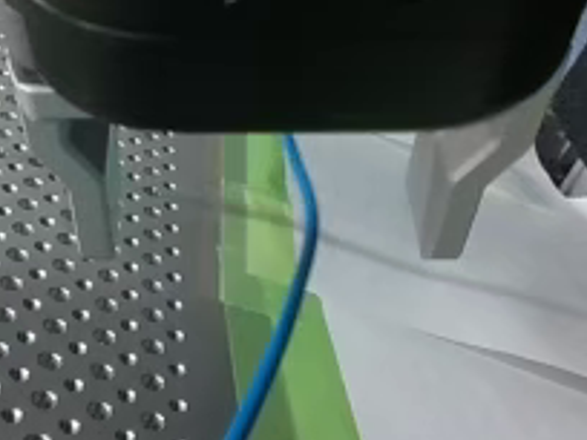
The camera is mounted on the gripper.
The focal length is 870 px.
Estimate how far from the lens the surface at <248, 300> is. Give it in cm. 39.9 cm.
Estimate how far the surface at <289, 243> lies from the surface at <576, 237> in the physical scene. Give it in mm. 291 mm.
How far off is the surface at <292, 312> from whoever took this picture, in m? 0.400 m.
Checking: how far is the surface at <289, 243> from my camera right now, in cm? 45.6 cm.
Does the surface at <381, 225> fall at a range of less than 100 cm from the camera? Yep.
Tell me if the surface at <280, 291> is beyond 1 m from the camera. Nope.
